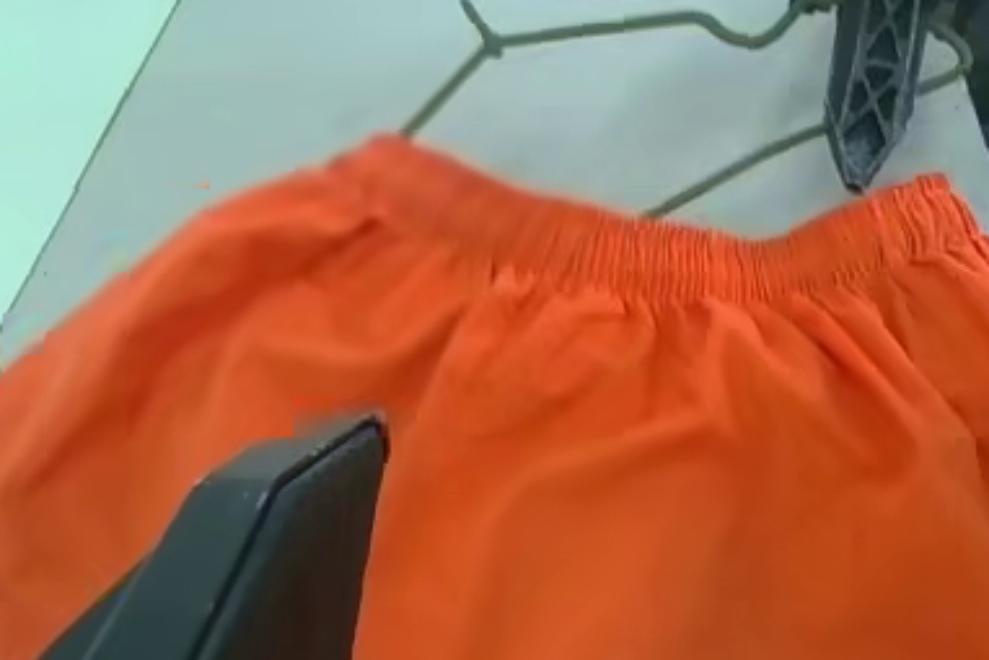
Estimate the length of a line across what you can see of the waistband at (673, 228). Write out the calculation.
True size ≈ 19.6 cm
Opposite edges: (368, 208), (952, 247)
Apparent size = √((952 − 368)² + (247 − 208)²) = 585 px
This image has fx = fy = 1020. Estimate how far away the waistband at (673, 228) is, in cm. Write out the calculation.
Distance from the camera = focal length × true size ÷ apparent size = 1020 × 19.6 ÷ 585 = 34.2 cm
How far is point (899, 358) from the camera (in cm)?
28.9
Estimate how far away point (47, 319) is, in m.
0.387
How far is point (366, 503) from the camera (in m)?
0.100
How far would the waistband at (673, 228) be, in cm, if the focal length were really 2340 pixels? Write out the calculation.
Distance from the camera = focal length × true size ÷ apparent size = 2340 × 19.6 ÷ 585 = 78.4 cm
